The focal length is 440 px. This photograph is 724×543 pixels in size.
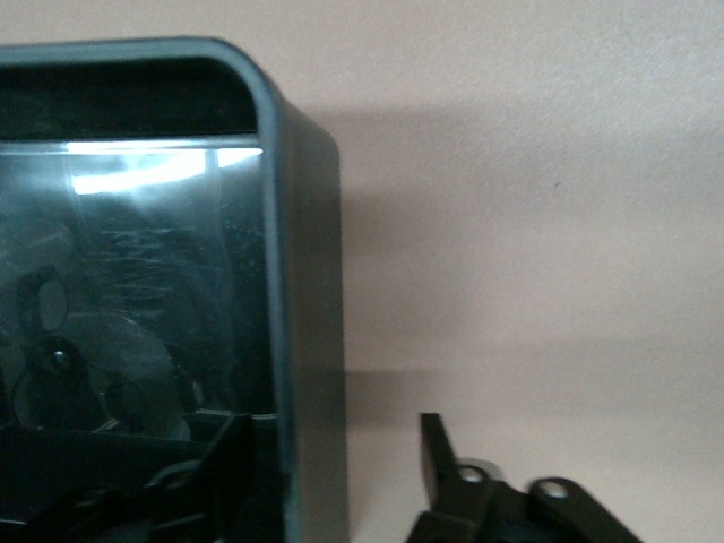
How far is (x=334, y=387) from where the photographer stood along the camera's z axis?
16.5 centimetres

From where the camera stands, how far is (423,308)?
0.639 ft

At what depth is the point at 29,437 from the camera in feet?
0.755

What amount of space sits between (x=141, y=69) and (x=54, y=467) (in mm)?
221

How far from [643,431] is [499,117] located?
0.151 metres

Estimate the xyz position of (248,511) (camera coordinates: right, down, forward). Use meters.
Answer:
(-0.051, 0.104, 0.189)

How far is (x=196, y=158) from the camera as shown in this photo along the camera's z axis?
0.603 ft

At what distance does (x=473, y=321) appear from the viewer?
7.57 inches

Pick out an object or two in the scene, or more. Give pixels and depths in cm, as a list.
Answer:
- tray wall [301, 339]: 10.2 cm

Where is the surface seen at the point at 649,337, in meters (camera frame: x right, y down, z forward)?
(0.120, 0.027, 0.182)

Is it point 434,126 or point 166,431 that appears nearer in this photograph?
point 434,126

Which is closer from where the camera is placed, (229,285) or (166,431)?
(229,285)

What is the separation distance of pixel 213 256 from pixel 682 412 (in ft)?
0.707

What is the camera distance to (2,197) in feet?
0.663

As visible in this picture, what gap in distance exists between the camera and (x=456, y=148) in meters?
0.176

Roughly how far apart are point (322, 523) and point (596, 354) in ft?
0.433

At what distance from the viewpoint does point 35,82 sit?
9.9cm
